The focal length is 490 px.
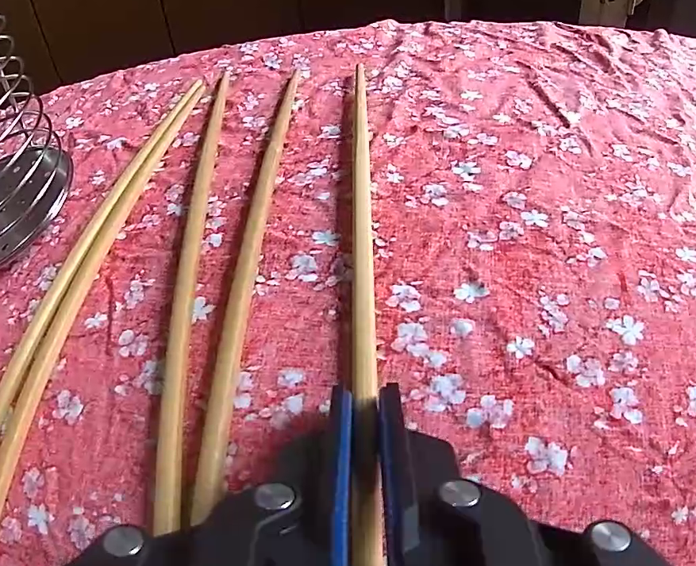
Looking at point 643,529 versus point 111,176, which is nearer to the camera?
point 643,529

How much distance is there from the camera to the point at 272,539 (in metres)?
0.07

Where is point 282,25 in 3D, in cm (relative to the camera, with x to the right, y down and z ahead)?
(-18.9, -72.6, 123.9)

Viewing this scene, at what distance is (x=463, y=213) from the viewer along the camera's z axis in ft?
0.59

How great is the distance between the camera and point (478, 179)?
0.19m

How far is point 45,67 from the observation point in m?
1.15

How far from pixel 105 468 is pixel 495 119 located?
21.8cm

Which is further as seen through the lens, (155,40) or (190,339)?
(155,40)

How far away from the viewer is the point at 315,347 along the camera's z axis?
0.15 m

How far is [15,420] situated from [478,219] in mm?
178

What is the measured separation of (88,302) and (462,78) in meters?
0.21

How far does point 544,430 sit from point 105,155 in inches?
8.90

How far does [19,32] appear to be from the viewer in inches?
40.95

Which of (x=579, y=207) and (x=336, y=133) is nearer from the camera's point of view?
(x=579, y=207)

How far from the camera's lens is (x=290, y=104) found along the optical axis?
0.23 m

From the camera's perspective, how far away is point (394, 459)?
9.1cm

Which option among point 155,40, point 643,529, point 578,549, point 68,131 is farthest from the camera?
point 155,40

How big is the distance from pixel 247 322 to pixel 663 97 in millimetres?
275

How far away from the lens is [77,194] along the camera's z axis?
20.6 centimetres

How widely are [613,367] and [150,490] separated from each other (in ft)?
0.46

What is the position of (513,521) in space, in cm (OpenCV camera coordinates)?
(2.7, 3.9, 7.0)

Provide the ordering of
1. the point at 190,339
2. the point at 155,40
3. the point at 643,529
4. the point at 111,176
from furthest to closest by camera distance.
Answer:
1. the point at 155,40
2. the point at 111,176
3. the point at 190,339
4. the point at 643,529

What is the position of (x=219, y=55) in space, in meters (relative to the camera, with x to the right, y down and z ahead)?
(-0.084, -0.147, 0.285)
